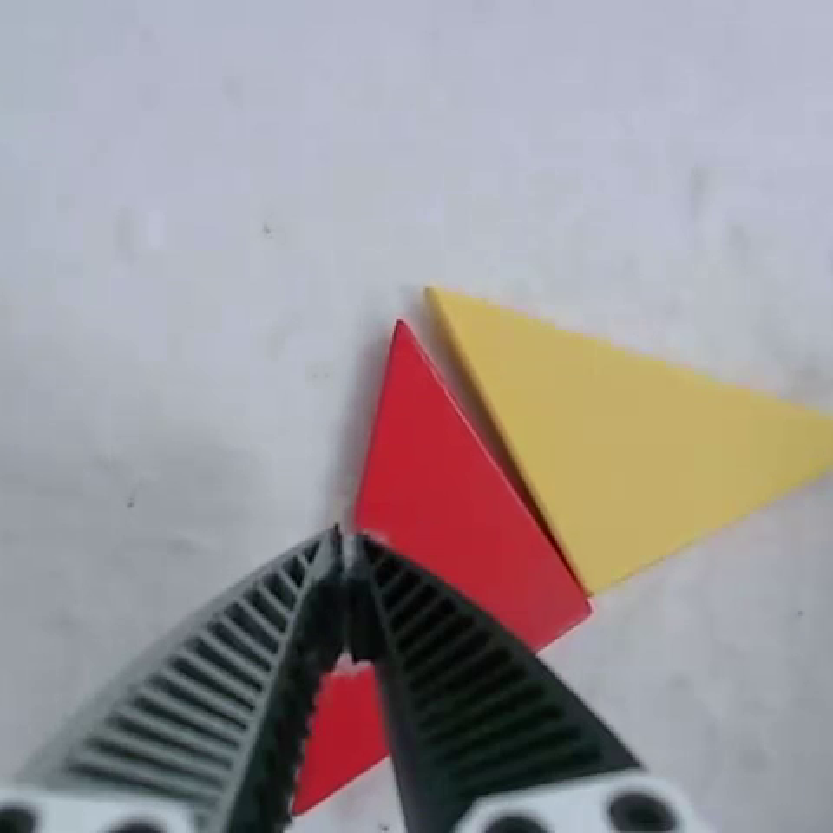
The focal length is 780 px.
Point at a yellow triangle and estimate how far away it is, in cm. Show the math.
Position in the image: (641, 452)
Edges: (584, 583), (657, 361)
Span in the image = √((657 − 584)² + (583 − 361)²) = 234 px
Physical span ≈ 4.5 cm
Distance = focal length × physical span ÷ span in the image = 780 × 4.5 ÷ 234 = 15.0 cm
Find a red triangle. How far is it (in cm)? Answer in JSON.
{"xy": [436, 498], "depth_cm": 14.9}
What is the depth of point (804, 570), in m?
0.16
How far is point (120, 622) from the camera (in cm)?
15.3
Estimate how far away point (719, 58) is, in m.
0.17
